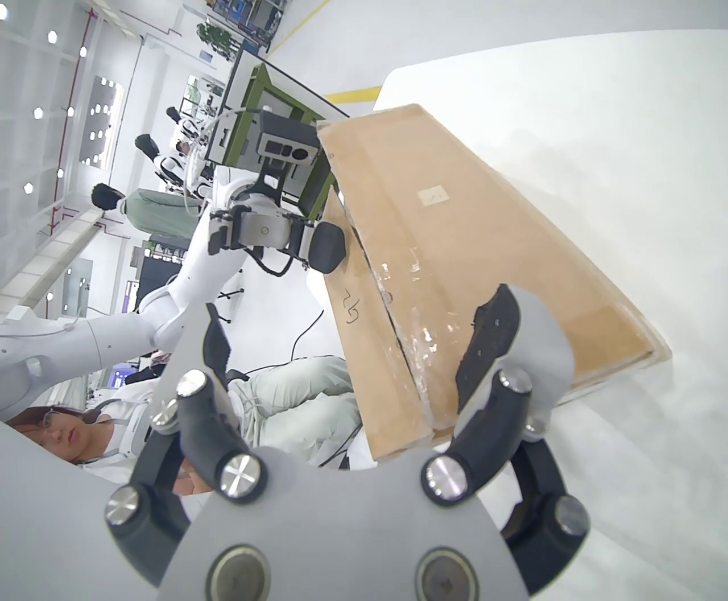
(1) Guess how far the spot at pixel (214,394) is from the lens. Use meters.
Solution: I'd estimate 0.078 m.
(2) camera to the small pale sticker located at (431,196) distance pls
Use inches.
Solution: Depth: 7.8 in.
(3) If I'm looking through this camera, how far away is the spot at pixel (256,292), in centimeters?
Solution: Roughly 304.5 cm from the viewpoint.
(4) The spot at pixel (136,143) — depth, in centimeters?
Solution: It's about 264.6 cm away.
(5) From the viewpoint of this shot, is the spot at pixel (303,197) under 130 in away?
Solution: Yes
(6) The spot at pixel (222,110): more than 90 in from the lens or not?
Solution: No
